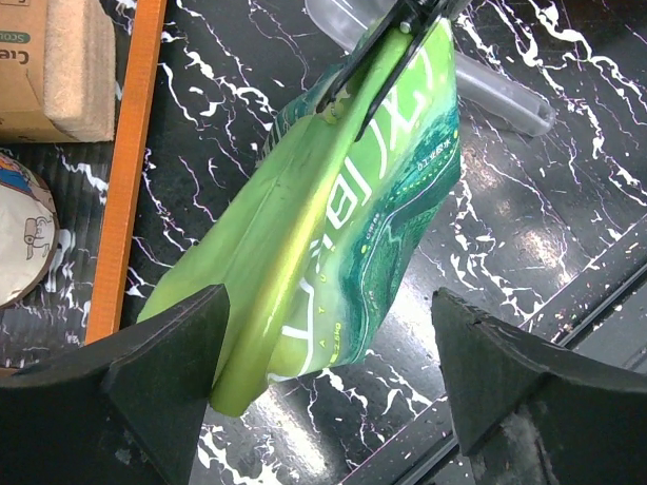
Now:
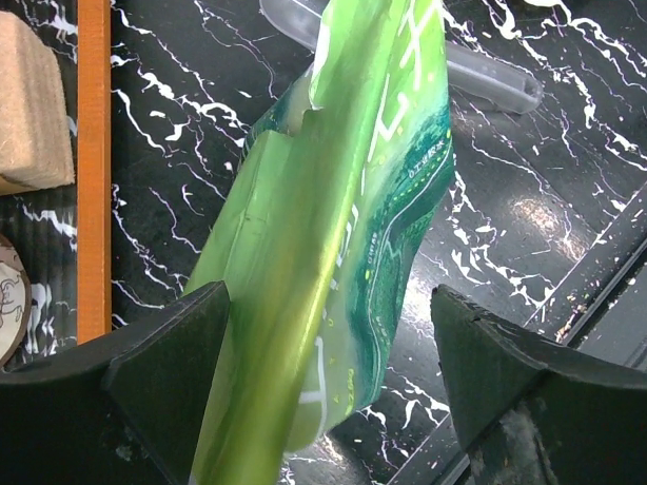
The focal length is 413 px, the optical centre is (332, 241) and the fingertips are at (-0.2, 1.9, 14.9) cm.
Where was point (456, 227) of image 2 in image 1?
[458, 232]
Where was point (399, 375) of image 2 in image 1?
[386, 364]
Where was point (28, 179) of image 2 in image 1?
[73, 130]
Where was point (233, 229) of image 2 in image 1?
[263, 191]
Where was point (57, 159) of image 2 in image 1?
[101, 116]
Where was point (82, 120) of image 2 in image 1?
[128, 85]
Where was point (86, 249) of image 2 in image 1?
[115, 202]
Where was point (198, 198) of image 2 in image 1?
[222, 172]
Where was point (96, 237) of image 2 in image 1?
[125, 193]
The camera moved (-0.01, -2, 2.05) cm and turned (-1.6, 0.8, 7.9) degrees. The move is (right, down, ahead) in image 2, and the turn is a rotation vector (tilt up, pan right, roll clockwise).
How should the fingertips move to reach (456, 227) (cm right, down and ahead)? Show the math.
Match in image 1: (458, 232)
Lens distortion: small
Corrected for the turn = (458, 232) rotated by (1.6, -0.8, -7.9) degrees = (449, 204)
Shift in y = 204 - 227 = -23 px
Pixels from centre = 204 - 241 = -37 px
Depth = (focal length * move down - pixels from centre * move ahead) / shift = (413 * (-2) - (-37) * 2.05) / (-23) = (-826 - (-75.85)) / (-23) = -750.15 / (-23) = 32.6 cm
Right of the camera = (x - centre x) * depth / focal length = (456 - 332) * 32.6 / 413 = 9.8 cm
Down from the camera = (y - centre y) * depth / focal length = (227 - 241) * 32.6 / 413 = -1.1 cm
Offset = (right, down, depth) - fingertips = (9.8, -1.1, 32.6) - (-0.2, 1.9, 14.9) = (10.0, -3.0, 17.7) cm
Between the fingers? no
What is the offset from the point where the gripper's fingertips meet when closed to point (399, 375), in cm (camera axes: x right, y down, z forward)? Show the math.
Match in image 1: (386, 364)
Lens distortion: small
Corrected for the turn = (386, 364) rotated by (1.6, -0.8, -7.9) degrees = (395, 343)
Shift in y = 343 - 375 = -32 px
Pixels from centre = 343 - 241 = 102 px
Depth = (focal length * move down - pixels from centre * move ahead) / shift = (413 * (-2) - 102 * 2.05) / (-32) = (-826 - 209.1) / (-32) = -1035.1 / (-32) = 32.3 cm
Right of the camera: about 5.3 cm
Down from the camera: about 10.6 cm
Offset = (right, down, depth) - fingertips = (5.3, 10.6, 32.3) - (-0.2, 1.9, 14.9) = (5.5, 8.7, 17.4) cm
Between the fingers? no
